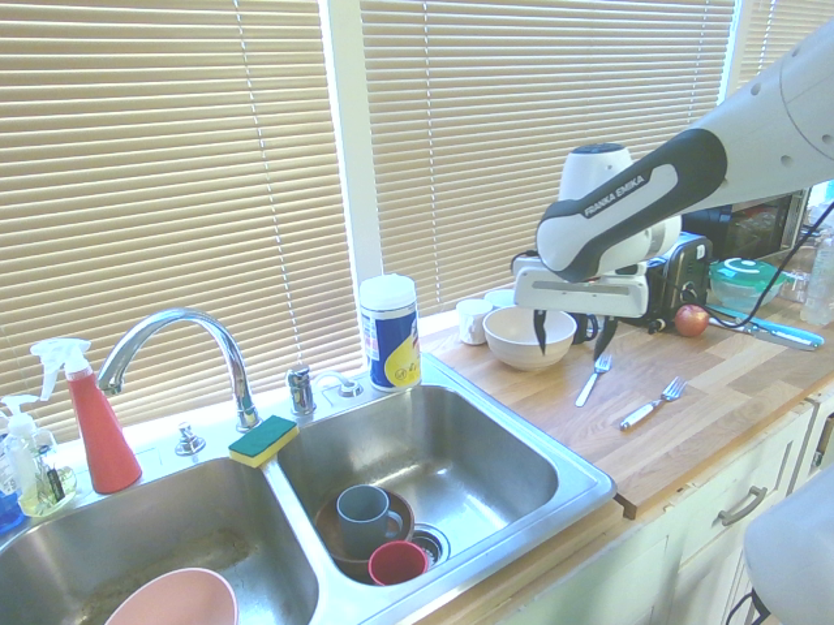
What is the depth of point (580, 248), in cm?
57.4
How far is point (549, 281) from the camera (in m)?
0.785
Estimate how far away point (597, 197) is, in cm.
53.9
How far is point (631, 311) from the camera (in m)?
0.773
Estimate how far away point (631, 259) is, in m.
0.615
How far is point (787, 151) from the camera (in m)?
0.406
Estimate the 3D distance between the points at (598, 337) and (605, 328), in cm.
2.0
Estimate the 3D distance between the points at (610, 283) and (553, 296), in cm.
8.5
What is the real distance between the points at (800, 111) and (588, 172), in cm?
28.1
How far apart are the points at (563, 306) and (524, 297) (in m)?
0.061
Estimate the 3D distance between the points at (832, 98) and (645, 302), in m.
0.415
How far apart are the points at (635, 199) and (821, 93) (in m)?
0.159
